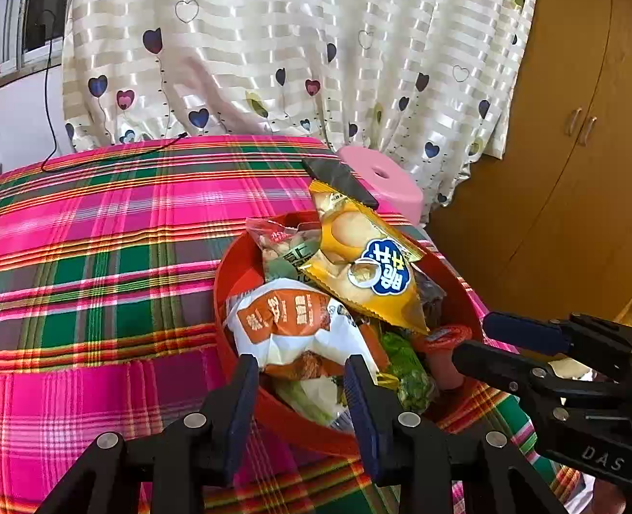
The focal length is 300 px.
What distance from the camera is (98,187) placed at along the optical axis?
13.63 inches

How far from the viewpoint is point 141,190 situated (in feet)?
1.164

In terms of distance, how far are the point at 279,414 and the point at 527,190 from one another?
38.26 inches

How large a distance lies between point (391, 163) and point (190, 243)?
25.01 inches

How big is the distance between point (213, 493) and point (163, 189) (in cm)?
36.6

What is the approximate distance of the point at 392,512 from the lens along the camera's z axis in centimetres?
13.9

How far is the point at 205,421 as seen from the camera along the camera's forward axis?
0.070 m

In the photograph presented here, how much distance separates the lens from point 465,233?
0.997 meters

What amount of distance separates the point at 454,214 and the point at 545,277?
1.358 ft

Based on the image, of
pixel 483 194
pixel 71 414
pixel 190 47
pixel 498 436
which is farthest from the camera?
pixel 483 194

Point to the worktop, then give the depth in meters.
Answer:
(58, 273), 0.218 meters

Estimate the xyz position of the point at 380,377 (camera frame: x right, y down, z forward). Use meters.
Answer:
(0.039, 0.070, 0.163)

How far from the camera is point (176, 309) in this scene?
0.228 meters

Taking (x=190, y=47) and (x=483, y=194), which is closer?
(x=190, y=47)

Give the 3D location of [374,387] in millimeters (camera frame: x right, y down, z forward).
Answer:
(20, 44, 92)

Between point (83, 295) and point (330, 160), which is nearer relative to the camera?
point (83, 295)

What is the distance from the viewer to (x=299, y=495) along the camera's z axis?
14.1 centimetres

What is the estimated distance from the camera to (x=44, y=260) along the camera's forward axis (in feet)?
0.730

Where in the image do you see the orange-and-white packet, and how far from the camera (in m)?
(291, 321), 0.156 m
